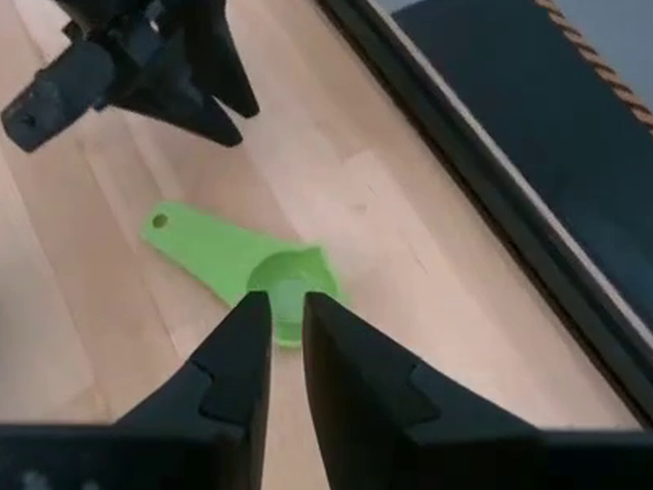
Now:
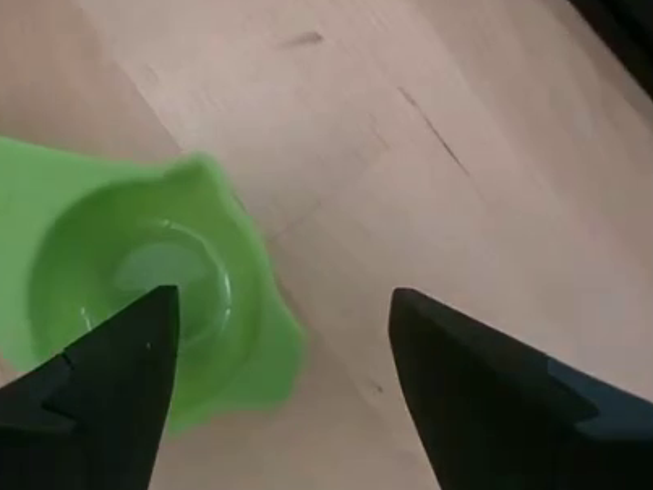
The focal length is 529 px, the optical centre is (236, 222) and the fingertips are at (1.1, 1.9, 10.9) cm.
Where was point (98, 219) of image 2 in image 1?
[273, 265]
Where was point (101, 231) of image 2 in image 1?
[273, 270]
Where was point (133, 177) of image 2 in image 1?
[292, 249]
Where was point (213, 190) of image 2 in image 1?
[322, 258]
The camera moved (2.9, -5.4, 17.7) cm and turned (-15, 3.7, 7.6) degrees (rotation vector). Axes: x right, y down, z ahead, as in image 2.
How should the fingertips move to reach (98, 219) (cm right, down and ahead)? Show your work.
In image 1: (273, 265)
Lens distortion: small
Corrected for the turn = (273, 265) rotated by (15, -3.7, -7.6) degrees = (235, 123)
Disparity in x = 235 − 98 = 137 px
Pixels from centre = 235 − 236 = -1 px
Depth = (focal length × move right − pixels from centre × move ahead) / disparity = (529 × 2.9 − (-1) × 17.7) / 137 = (1534.1 − (-17.7)) / 137 = 1551.8 / 137 = 11.3 cm
Right of the camera = (x − centre x) × depth / focal length = (98 − 236) × 11.3 / 529 = -2.9 cm
Down from the camera = (y − centre y) × depth / focal length = (219 − 222) × 11.3 / 529 = -0.1 cm
From the fingertips = (right, down, depth) − fingertips = (-2.9, -0.1, 11.3) − (1.1, 1.9, 10.9) = (-4.0, -2.0, 0.4) cm
Between the fingers? maybe
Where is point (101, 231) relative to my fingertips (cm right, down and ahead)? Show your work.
In image 1: (273, 270)
Lens distortion: small
Corrected for the turn = (273, 270) rotated by (15, -3.7, -7.6) degrees = (236, 128)
Disparity in x = 236 − 101 = 135 px
Pixels from centre = 236 − 236 = 0 px
Depth = (focal length × move right − pixels from centre × move ahead) / disparity = (529 × 2.9 − 0 × 17.7) / 135 = (1534.1 − 0) / 135 = 1534.1 / 135 = 11.4 cm
Right of the camera = (x − centre x) × depth / focal length = (101 − 236) × 11.4 / 529 = -2.9 cm
Down from the camera = (y − centre y) × depth / focal length = (231 − 222) × 11.4 / 529 = 0.2 cm
From the fingertips = (right, down, depth) − fingertips = (-2.9, 0.2, 11.4) − (1.1, 1.9, 10.9) = (-4.0, -1.7, 0.5) cm
Between the fingers? maybe
